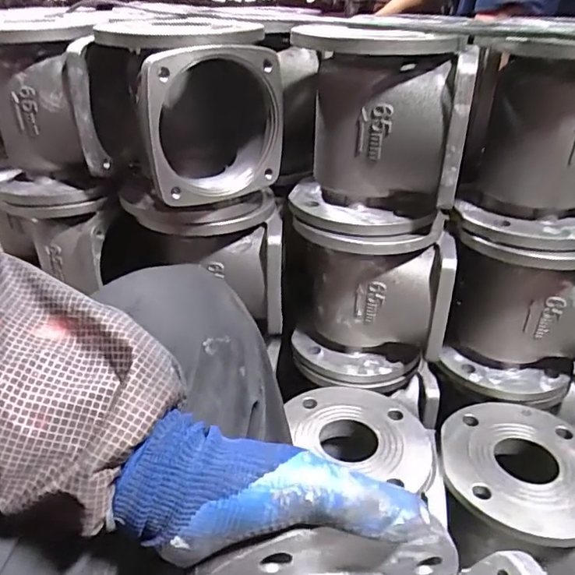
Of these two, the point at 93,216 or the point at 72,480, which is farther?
the point at 93,216

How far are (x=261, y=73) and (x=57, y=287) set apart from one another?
1.065 feet

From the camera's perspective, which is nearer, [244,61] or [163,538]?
[163,538]

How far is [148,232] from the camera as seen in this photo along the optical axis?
24.70 inches

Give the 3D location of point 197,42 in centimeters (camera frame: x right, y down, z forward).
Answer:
(-8.4, -22.8, 49.7)

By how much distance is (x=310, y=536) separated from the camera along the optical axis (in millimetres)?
272

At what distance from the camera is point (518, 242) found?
0.541 m

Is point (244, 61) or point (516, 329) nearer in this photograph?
point (244, 61)

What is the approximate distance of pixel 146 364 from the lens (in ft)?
0.838

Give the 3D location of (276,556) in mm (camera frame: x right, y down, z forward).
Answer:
(-6, 139, 276)

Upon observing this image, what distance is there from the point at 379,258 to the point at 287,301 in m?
0.234

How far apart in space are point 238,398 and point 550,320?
0.423 metres

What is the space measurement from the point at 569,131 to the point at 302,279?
0.373 meters

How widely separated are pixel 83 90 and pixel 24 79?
0.268ft

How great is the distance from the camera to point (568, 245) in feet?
1.755

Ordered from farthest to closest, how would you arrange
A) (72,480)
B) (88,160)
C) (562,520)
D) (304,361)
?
(304,361), (88,160), (562,520), (72,480)

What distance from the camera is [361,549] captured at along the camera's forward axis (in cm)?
29.0

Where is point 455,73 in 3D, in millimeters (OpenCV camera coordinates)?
(153, -196, 488)

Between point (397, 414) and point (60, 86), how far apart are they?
521 millimetres

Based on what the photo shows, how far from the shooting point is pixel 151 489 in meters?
0.247

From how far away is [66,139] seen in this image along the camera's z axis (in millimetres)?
611

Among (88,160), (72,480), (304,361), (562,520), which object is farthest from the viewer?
(304,361)

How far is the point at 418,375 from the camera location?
703 mm
